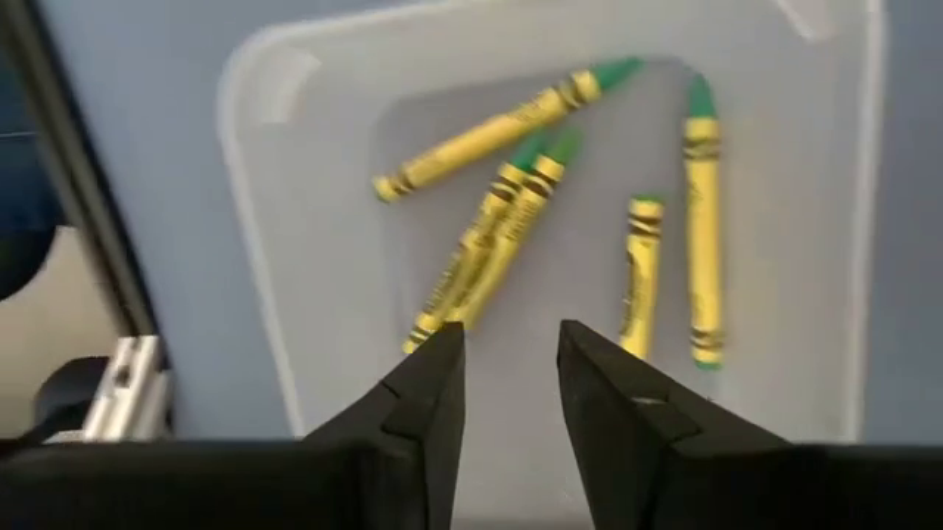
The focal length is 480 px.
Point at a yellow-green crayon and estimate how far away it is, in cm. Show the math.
Position in the image: (591, 81)
Edge pixels: (376, 192), (639, 58)
Apparent span = √((639 − 376)² + (192 − 58)²) = 295 px
Physical span ≈ 9.3 cm
Depth = focal length × physical span ÷ apparent span = 480 × 9.3 ÷ 295 = 15.1 cm
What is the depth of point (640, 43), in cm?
14.2
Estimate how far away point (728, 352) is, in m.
0.161
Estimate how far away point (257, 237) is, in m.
0.185
